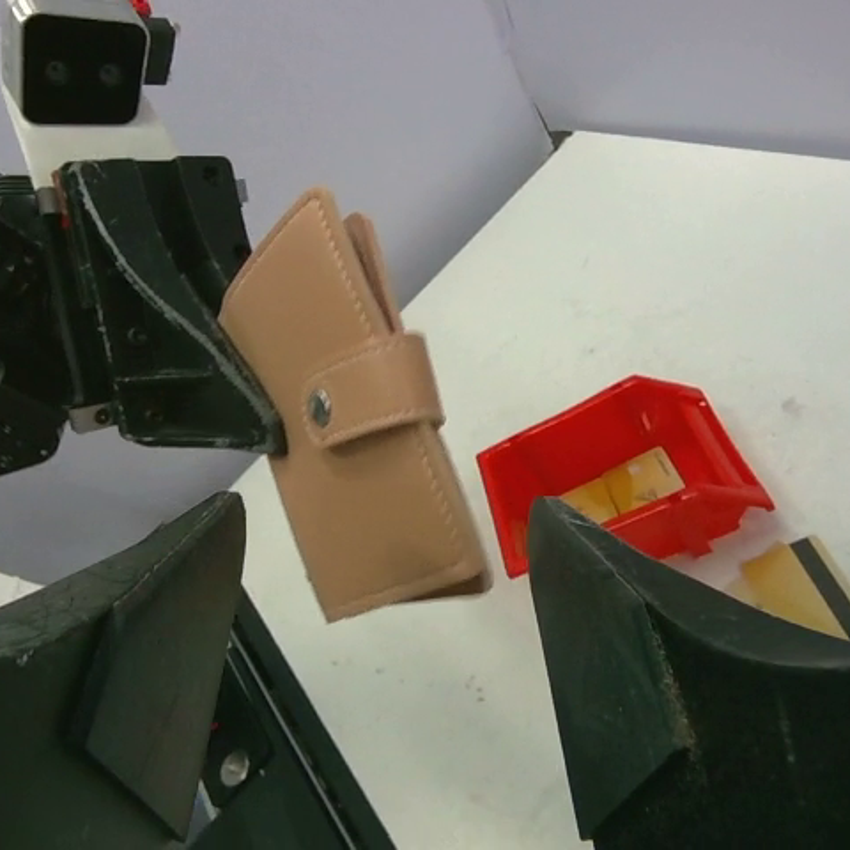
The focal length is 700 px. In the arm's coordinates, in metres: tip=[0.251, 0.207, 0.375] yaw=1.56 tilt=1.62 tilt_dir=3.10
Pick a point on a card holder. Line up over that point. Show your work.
Card holder: pixel (385, 530)
Where the gripper would land: (466, 587)
Error right in the picture: about -0.020 m
Error up in the picture: about 0.021 m
Picture right, in the arm's axes = (cos(yaw), sin(yaw)) = (cos(1.56), sin(1.56)) = (0.011, 1.000)
Picture up, in the arm's axes = (-sin(yaw), cos(yaw)) = (-1.000, 0.011)
Move = error right * picture right + error up * picture up = -0.020 * (0.011, 1.000) + 0.021 * (-1.000, 0.011) = (-0.021, -0.020) m
New position = tip + move = (0.251, 0.207) + (-0.021, -0.020) = (0.230, 0.187) m
Distance to move = sqrt((-0.021)^2 + (-0.020)^2) = 0.029 m
Lined up already (within 0.02 m)? 0.029 >= 0.02, so no
